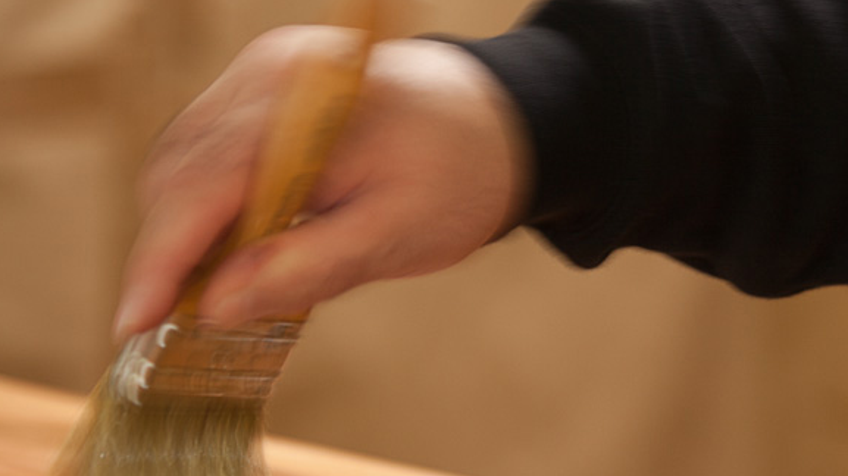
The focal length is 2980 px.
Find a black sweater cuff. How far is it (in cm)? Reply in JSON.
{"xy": [553, 116], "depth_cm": 99.9}
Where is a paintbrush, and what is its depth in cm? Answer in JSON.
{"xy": [216, 373], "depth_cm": 101.3}
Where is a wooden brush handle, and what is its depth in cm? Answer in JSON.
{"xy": [307, 124], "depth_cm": 92.9}
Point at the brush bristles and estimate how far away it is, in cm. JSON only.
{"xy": [168, 463], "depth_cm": 101.9}
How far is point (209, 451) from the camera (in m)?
1.03
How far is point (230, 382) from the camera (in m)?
1.02
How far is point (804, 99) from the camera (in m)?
1.06
